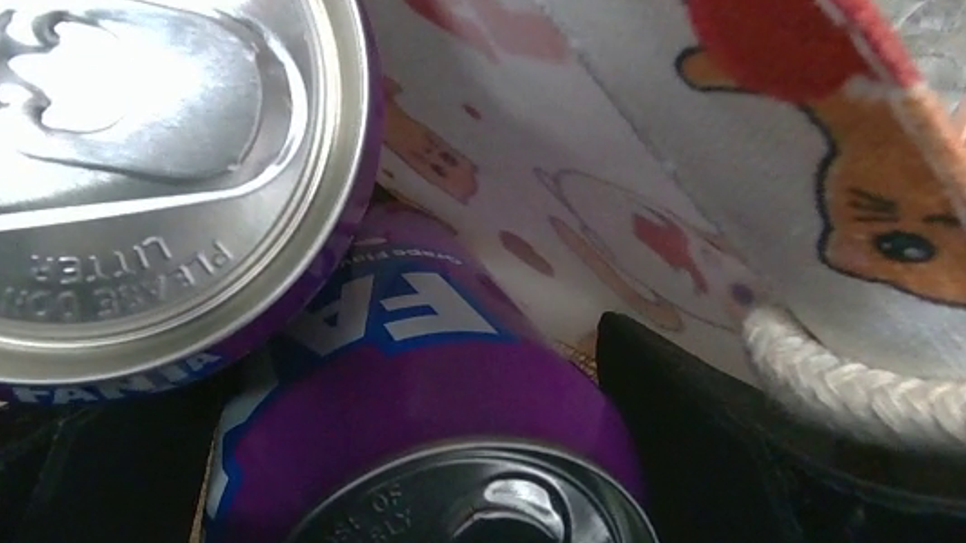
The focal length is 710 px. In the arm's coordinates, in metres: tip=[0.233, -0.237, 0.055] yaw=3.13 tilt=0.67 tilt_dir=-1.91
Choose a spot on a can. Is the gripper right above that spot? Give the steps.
Can: at (426, 487)
Going straight down, the gripper lands at: (427, 329)
Offset right in the picture ≈ -0.016 m
Offset up in the picture ≈ 0.007 m (measured parallel to the ground, though from here the point appears below the landing spot)
Picture right, in the arm's axes = (cos(yaw), sin(yaw)) = (cos(3.13), sin(3.13)) = (-1.000, 0.012)
Picture up, in the arm's axes = (-sin(yaw), cos(yaw)) = (-0.012, -1.000)
Move = offset right × picture right + offset up × picture up = -0.016 × (-1.000, 0.012) + 0.007 × (-0.012, -1.000) = (0.016, -0.007) m
New position = tip + move = (0.233, -0.237) + (0.016, -0.007) = (0.249, -0.244) m
Length of the move = √(0.016² + (-0.007)²) = 0.017 m
Lined up (within 0.02 m)? 0.017 < 0.02, so yes
